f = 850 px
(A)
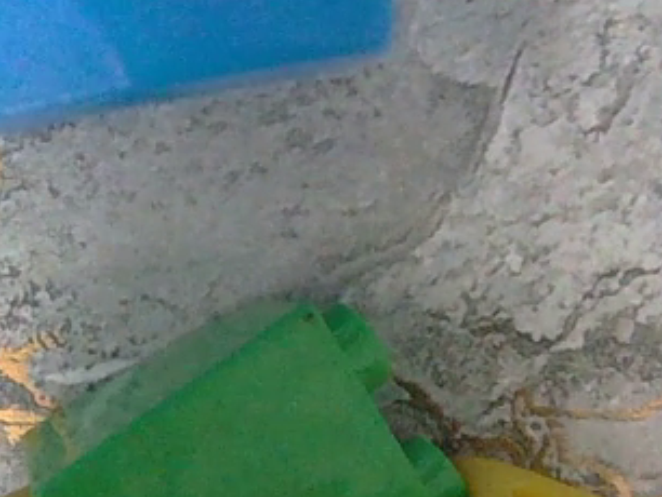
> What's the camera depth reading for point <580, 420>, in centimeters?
10
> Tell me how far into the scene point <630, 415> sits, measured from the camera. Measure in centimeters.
10
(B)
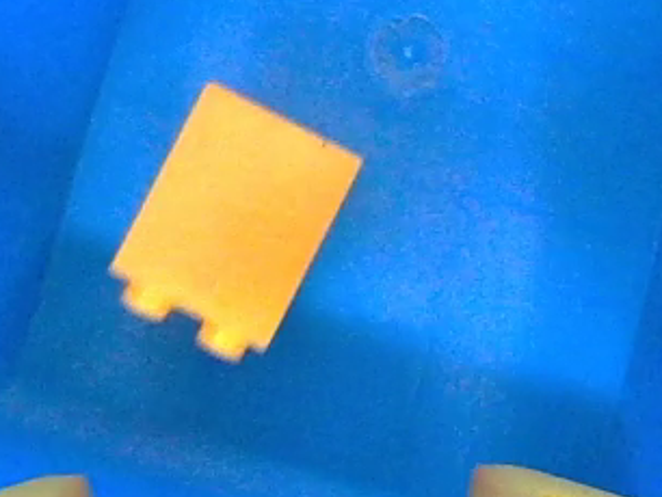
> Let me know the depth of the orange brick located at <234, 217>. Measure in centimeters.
15
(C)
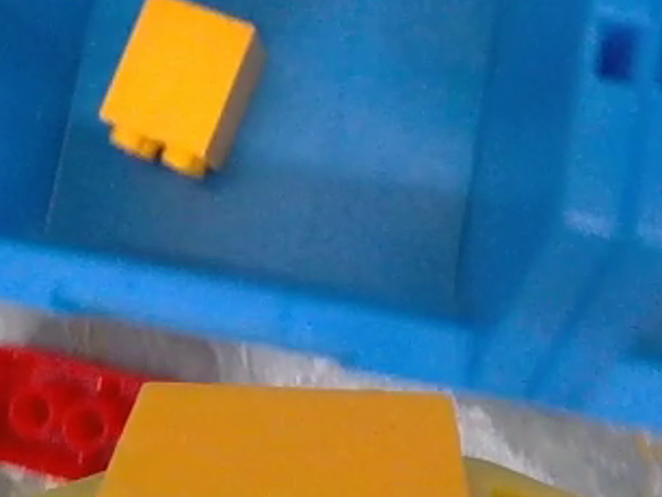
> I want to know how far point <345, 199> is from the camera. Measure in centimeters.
25
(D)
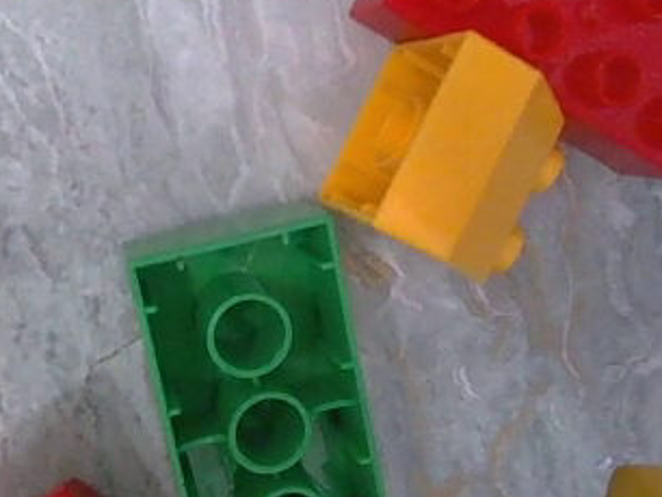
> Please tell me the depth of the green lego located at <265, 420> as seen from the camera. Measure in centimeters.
14
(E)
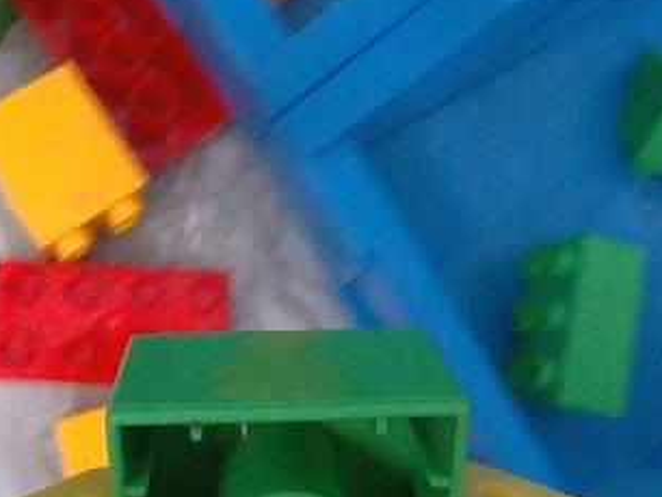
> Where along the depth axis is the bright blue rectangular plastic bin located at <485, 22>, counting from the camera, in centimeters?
16
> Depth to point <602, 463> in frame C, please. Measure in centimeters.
25
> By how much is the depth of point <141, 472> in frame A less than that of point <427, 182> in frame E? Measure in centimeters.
19
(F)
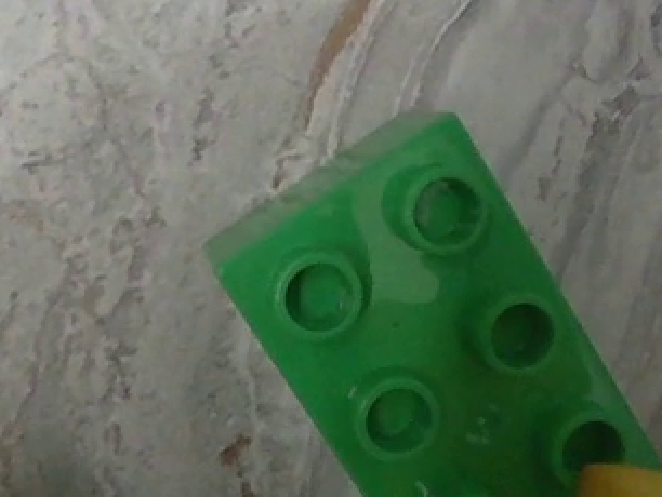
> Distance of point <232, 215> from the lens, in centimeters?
11
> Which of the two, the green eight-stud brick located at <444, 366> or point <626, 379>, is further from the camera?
point <626, 379>
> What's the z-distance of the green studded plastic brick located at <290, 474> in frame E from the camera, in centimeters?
8
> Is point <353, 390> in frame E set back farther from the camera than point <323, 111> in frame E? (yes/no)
no
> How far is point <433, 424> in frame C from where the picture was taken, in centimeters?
8
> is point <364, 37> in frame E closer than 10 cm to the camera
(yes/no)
no
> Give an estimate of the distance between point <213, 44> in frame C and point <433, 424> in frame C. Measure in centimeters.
17
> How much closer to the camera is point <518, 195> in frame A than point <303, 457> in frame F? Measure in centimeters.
2
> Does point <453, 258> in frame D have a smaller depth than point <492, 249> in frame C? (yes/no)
yes
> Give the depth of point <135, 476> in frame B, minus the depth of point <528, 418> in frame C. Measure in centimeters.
-9
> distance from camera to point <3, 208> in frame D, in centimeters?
14
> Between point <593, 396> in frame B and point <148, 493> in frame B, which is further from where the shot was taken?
point <593, 396> in frame B
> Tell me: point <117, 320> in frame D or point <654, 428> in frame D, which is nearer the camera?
point <117, 320> in frame D
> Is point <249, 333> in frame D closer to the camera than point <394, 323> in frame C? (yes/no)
yes
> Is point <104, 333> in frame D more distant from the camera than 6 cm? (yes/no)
yes
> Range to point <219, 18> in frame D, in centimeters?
14
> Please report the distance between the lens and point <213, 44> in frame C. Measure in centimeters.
23
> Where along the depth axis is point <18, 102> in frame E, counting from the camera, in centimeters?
21
